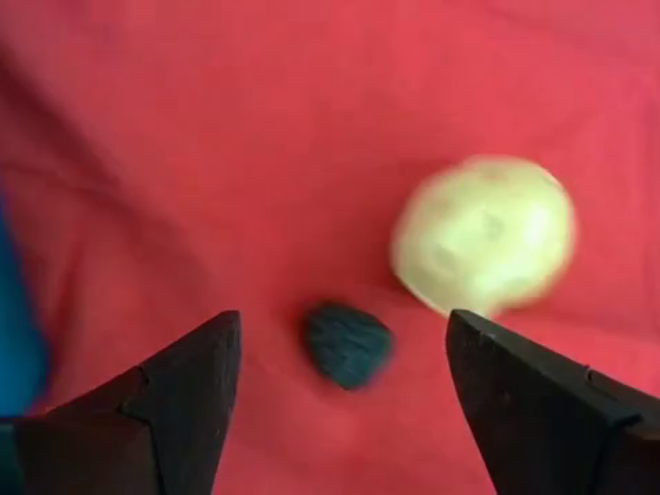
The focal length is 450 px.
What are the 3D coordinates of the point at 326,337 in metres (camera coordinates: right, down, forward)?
(-0.001, 0.028, 0.140)

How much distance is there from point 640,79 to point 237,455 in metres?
0.209

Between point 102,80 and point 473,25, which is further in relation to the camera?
point 473,25

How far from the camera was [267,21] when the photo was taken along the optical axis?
152 millimetres

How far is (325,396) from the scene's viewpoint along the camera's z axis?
0.139 meters

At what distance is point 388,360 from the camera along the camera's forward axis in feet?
0.480

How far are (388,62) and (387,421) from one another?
123mm

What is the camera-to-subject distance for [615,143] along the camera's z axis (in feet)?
0.599

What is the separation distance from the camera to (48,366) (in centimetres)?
12.0

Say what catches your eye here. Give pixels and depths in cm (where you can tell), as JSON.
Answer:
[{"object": "tan potato", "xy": [484, 235]}, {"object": "small dark berry", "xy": [345, 343], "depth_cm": 14.0}]

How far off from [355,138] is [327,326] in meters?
0.065

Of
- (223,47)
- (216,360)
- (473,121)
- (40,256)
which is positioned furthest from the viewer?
(473,121)

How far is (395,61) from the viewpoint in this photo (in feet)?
0.536

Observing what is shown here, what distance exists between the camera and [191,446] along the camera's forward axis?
0.075 metres

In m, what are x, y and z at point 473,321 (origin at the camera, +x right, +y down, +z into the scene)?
(0.030, 0.016, 0.097)

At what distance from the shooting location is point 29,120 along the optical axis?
127 millimetres

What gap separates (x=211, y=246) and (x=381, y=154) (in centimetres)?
6.7

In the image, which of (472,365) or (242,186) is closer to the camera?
(472,365)
